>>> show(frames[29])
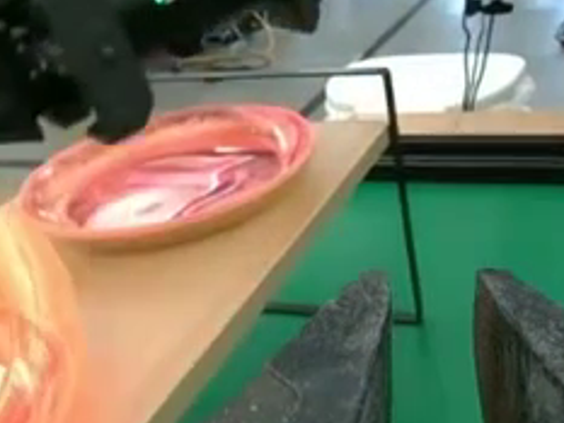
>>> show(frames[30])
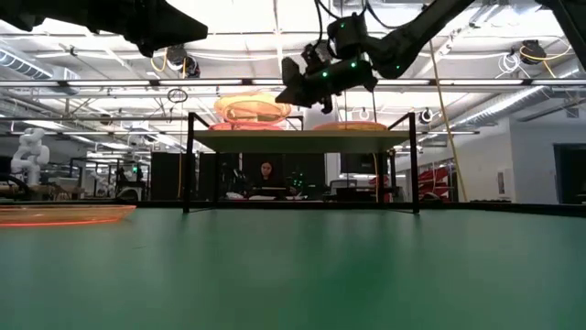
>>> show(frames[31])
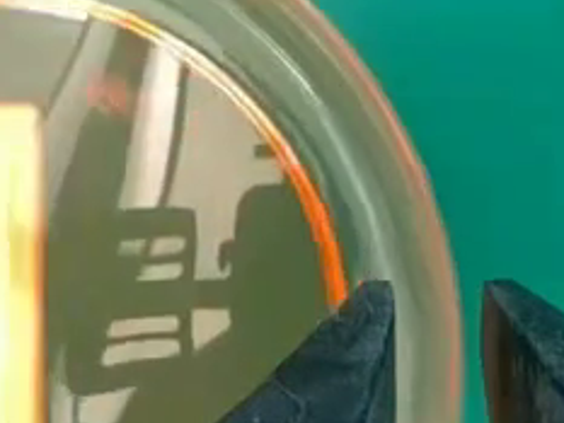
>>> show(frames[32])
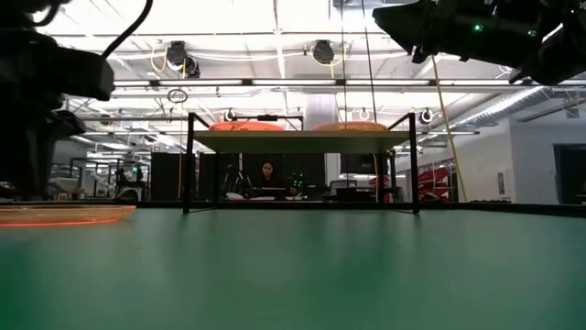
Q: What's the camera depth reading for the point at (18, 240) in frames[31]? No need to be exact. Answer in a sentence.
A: The distance from the camera to the point at (18, 240) in frames[31] comes out to 15 centimeters.
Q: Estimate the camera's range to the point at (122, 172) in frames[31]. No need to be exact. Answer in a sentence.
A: The distance from the camera to the point at (122, 172) in frames[31] is 15 centimeters.
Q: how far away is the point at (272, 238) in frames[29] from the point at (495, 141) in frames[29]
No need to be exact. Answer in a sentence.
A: The direct distance between the point at (495, 141) in frames[29] and the point at (272, 238) in frames[29] works out to 45 centimeters.
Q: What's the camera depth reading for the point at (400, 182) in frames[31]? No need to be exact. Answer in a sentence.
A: From the lens, the point at (400, 182) in frames[31] is about 14 centimeters away.
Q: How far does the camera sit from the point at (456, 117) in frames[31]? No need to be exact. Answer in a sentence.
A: Measured from the camera, the point at (456, 117) in frames[31] is 14 centimeters away.
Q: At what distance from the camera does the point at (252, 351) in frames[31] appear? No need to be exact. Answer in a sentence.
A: The point at (252, 351) in frames[31] has a depth from the camera of 15 centimeters.
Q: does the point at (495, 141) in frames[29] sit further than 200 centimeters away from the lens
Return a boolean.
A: False
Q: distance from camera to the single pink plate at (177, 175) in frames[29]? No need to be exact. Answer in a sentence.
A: Measured from the camera, the single pink plate at (177, 175) in frames[29] is 44 centimeters away.
